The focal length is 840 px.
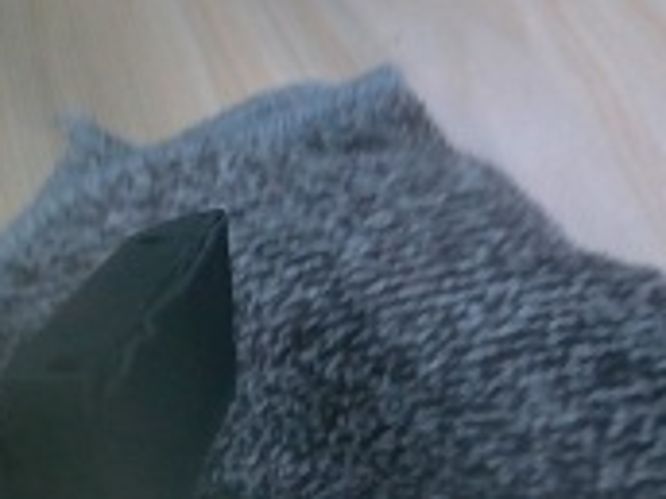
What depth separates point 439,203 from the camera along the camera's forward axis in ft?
0.376

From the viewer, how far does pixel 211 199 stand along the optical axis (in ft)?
0.408

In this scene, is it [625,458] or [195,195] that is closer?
[625,458]

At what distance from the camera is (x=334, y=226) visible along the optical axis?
0.113 meters

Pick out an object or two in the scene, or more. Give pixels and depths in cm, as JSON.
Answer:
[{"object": "sock", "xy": [389, 183], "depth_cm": 12.1}]

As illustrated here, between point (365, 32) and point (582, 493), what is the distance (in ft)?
0.454

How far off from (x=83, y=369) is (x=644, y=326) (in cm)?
6.0

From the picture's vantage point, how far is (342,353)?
3.90 inches

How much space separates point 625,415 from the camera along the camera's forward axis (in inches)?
3.50

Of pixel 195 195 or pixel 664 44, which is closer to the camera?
pixel 195 195

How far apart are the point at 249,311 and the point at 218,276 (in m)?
0.013

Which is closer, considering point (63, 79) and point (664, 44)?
point (664, 44)

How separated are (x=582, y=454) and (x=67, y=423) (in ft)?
0.171

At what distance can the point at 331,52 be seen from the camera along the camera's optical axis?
20.2 cm

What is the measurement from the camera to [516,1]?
0.659ft

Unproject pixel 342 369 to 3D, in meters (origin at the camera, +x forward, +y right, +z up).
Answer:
(0.099, 0.001, -0.014)

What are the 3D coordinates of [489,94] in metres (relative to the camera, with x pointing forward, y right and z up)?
(0.187, 0.036, 0.035)

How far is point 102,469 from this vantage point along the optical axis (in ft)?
0.222
